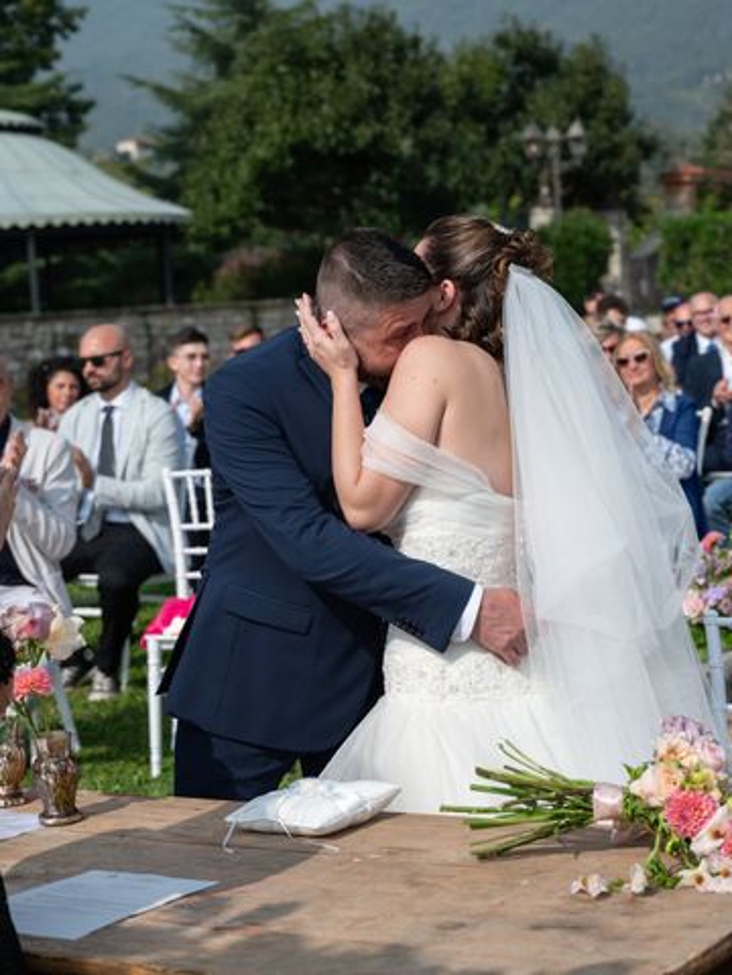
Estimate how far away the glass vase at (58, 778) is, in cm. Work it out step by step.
Edge pixels: (54, 730), (59, 825)
Real span ≈ 19.3 cm
Apparent span = √((59 - 54)² + (825 - 730)²) = 95 px
Focal length ≈ 1820 px
Depth = focal length × real span / apparent span = 1820 × 19.3 / 95 = 369.7 cm
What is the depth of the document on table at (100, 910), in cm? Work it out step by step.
Edge pixels: (23, 936), (213, 881)
Real span ≈ 33.2 cm
Apparent span = √((213 - 23)² + (936 - 881)²) = 198 px
Depth = focal length × real span / apparent span = 1820 × 33.2 / 198 = 305.2 cm
